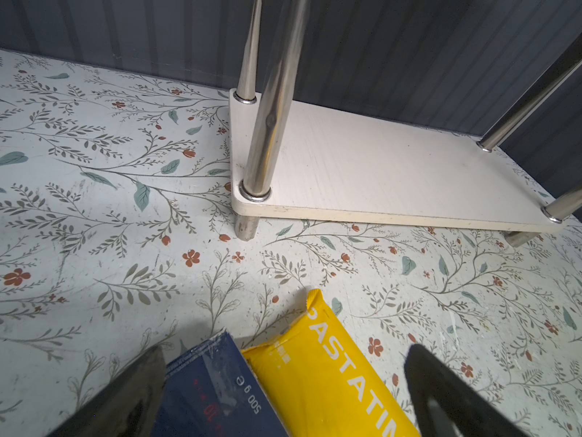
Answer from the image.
<question>Estimate the distance between the camera and pixel (330, 23). Roughly is fine.</question>
<answer>45 cm</answer>
<question>From the camera, how far is pixel (1, 266)? Roughly is fine.</question>
<answer>19 cm</answer>
<question>Pixel (350, 39) — depth? Roughly is fine.</question>
<answer>48 cm</answer>
